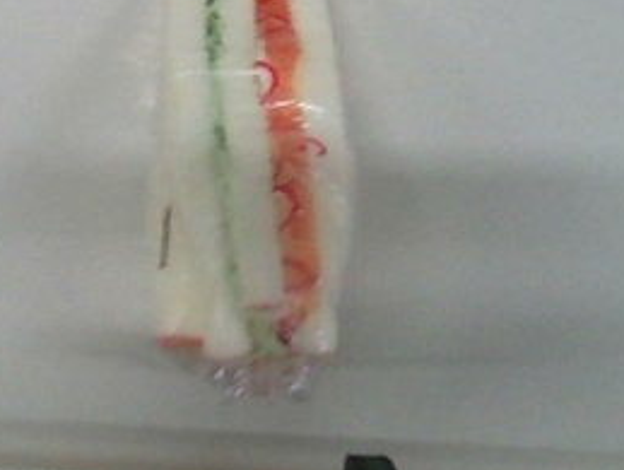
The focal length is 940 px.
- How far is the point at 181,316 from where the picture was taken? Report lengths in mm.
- 280 mm
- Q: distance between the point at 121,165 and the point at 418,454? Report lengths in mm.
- 157 mm
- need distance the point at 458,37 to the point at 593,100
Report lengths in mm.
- 53 mm
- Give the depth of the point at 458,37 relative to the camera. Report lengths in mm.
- 330 mm
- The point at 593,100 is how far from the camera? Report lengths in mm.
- 343 mm
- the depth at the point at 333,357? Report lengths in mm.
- 355 mm
